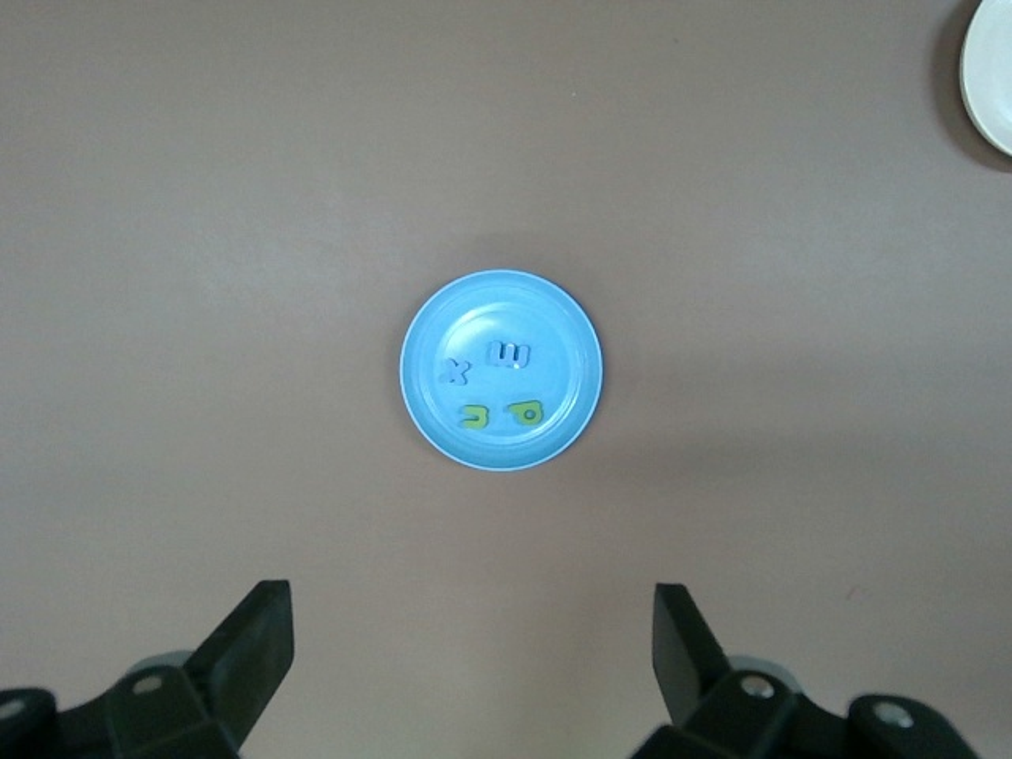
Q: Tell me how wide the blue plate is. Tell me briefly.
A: Best guess: 199 millimetres.
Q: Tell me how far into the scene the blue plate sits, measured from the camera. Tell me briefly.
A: Close to 620 millimetres.
